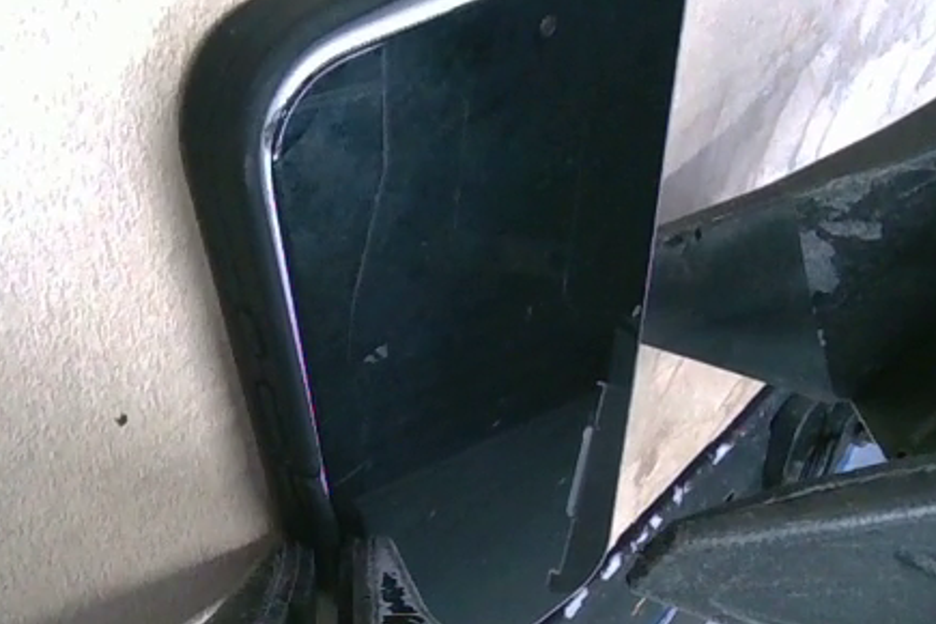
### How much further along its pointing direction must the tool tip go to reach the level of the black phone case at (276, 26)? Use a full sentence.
The along-axis distance from the fingertips to the black phone case at (276, 26) works out to 1.5 centimetres.

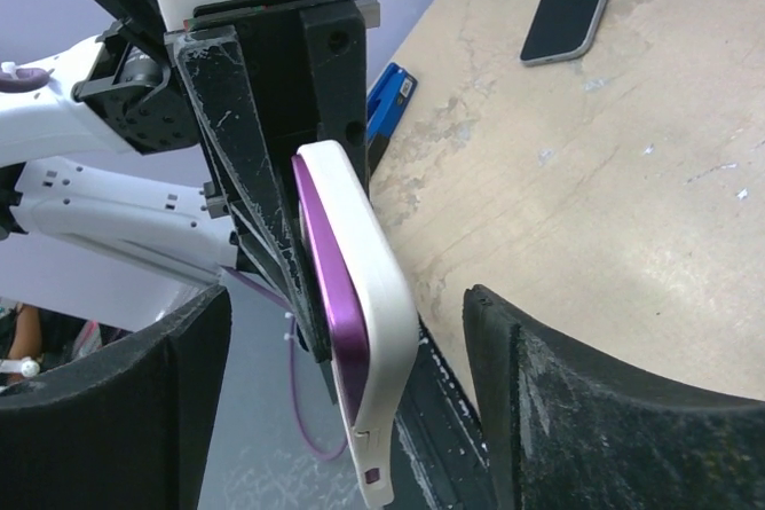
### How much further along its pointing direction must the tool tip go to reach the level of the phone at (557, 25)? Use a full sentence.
The along-axis distance from the fingertips to the phone at (557, 25) works out to 36.0 centimetres.

